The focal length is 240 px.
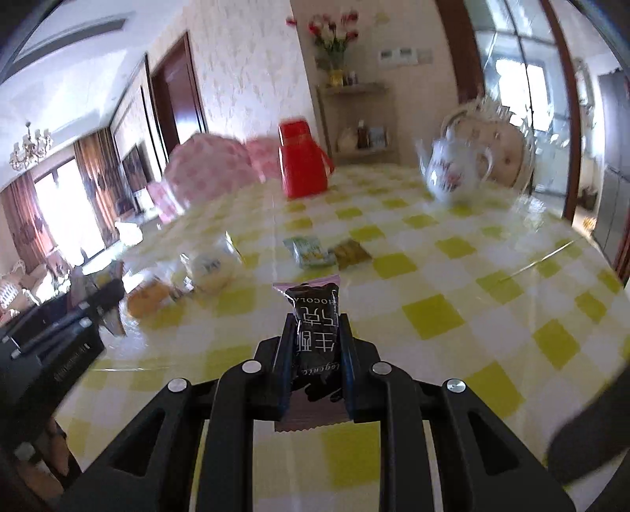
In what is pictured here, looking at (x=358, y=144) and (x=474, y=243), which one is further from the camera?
(x=358, y=144)

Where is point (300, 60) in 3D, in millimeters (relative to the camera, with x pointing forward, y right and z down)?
(937, -80, -1044)

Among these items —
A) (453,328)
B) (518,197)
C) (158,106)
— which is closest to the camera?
(453,328)

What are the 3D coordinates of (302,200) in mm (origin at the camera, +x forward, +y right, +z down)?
(666, -39, -171)

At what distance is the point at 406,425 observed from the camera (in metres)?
0.049

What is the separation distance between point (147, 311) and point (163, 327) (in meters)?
0.062

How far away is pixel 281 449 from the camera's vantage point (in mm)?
146

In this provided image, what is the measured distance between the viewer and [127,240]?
322.8cm

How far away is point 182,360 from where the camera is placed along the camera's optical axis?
0.779ft

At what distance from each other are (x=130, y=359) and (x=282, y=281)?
0.256 metres

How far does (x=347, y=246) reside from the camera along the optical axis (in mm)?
354

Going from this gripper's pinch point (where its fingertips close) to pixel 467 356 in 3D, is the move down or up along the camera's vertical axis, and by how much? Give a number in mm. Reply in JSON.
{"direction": "down", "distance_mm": 52}

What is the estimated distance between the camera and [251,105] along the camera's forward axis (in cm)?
125.5

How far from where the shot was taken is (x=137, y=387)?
0.201 meters

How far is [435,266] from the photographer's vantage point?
307mm

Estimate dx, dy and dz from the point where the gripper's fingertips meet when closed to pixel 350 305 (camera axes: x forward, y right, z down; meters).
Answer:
(0.150, 0.039, 0.014)

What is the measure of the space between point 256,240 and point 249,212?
0.695 feet

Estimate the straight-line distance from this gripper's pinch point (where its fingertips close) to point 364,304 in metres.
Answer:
0.156

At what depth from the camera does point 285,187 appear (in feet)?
2.289

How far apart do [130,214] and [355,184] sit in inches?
179.06

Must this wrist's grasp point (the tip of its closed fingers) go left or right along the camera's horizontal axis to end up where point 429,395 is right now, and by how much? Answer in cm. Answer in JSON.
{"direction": "right", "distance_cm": 3.7}

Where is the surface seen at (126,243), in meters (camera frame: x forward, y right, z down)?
(3.375, -3.391, -0.316)

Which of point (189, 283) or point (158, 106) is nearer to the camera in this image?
point (189, 283)

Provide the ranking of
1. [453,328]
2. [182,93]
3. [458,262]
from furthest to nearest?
[182,93] → [458,262] → [453,328]

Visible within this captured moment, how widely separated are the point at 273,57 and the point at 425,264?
1386 mm

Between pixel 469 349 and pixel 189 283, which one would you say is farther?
pixel 189 283
